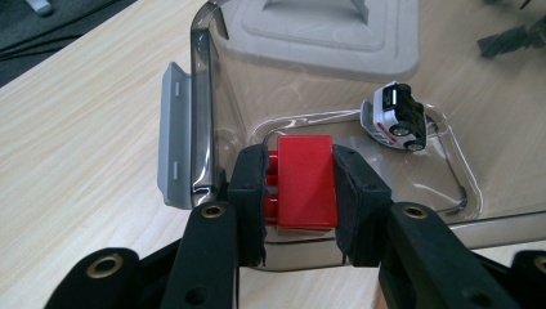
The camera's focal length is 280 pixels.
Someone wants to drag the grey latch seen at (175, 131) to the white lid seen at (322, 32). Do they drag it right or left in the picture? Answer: Right.
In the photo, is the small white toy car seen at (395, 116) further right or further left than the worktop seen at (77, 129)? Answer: Right.
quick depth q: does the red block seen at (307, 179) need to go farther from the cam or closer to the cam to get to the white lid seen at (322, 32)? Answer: Farther.
